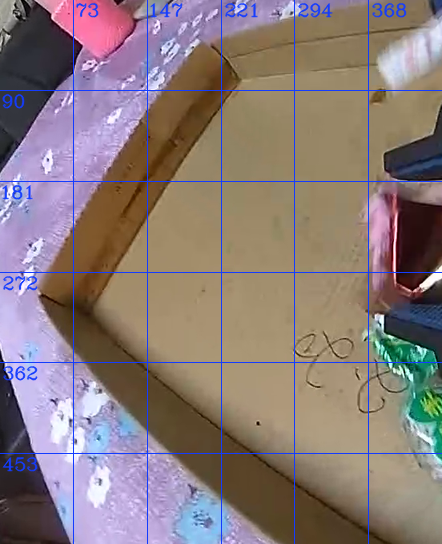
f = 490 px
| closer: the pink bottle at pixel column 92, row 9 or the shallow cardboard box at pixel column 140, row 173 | The shallow cardboard box |
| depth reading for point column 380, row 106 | 8 inches |
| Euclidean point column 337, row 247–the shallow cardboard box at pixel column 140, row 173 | 6 inches |
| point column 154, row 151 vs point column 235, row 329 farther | Point column 154, row 151 |
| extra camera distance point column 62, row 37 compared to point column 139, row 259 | 44 inches |
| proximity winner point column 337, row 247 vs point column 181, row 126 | Point column 337, row 247 |
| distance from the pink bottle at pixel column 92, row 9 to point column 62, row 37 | 38 inches |
